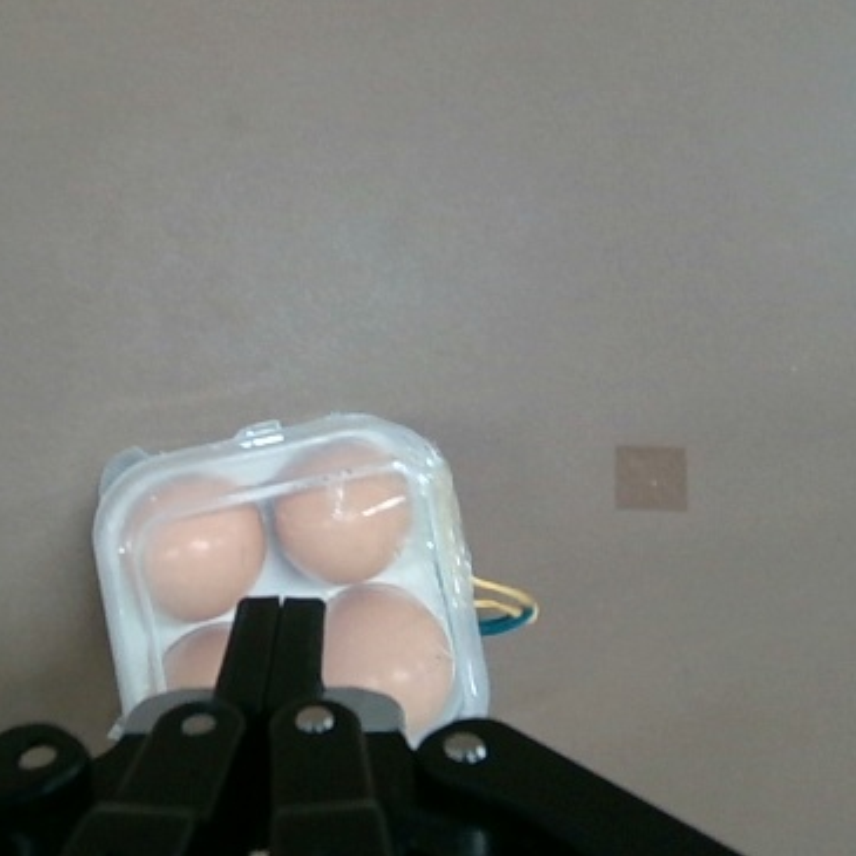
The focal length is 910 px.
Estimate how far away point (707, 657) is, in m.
0.329
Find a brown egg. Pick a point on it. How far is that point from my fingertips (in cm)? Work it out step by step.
Where the fingertips would meet: pixel (280, 651), depth ≈ 16.4 cm
Brown egg: pixel (343, 531), depth ≈ 25.4 cm
Forward = object depth - fingertip depth = 25.4 - 16.4 = 9.0 cm
Right of the fingertips ≈ 1.2 cm
Down from the fingertips ≈ 0.0 cm
Total distance = √(forward² + right² + down²) = √(9.0² + 1.2² + 0.0²) = 9.1 cm
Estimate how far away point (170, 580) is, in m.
0.248
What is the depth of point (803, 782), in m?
0.330
